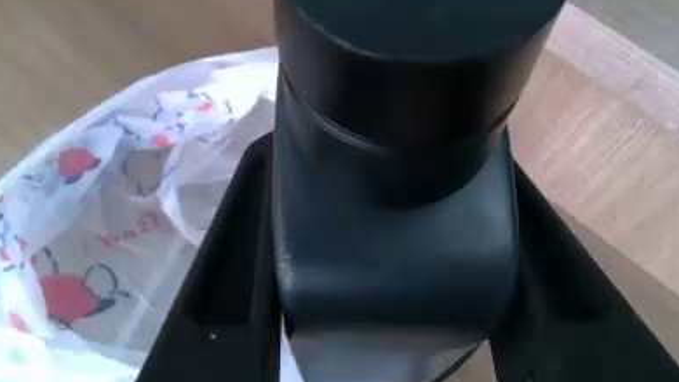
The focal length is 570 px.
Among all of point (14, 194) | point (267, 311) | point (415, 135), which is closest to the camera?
point (415, 135)

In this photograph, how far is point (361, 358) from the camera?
10.6cm

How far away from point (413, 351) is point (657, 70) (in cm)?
21.7

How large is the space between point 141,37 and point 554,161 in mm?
389

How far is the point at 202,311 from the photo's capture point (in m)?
0.083

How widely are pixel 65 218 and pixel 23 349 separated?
137 millimetres

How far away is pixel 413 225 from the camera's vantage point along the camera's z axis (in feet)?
0.258

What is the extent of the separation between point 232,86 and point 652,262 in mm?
374

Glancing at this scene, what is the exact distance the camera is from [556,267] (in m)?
0.090

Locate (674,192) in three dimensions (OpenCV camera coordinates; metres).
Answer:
(0.252, 0.001, 0.436)

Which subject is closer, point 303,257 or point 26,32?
point 303,257

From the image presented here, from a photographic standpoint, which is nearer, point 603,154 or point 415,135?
point 415,135

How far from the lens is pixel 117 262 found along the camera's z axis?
0.382m

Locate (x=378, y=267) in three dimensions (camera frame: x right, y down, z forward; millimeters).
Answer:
(5, 10, 78)

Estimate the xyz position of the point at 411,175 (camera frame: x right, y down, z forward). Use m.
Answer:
(0.009, -0.002, 0.070)

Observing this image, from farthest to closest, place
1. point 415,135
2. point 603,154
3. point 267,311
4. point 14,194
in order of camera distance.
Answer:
point 603,154 → point 14,194 → point 267,311 → point 415,135

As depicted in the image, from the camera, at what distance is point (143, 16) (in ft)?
1.767

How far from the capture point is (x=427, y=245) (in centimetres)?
7.9

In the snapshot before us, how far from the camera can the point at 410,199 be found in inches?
2.99

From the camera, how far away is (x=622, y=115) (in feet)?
1.385

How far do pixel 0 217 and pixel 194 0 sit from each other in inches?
12.22

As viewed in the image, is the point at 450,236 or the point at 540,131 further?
the point at 540,131

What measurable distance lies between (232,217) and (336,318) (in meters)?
0.028
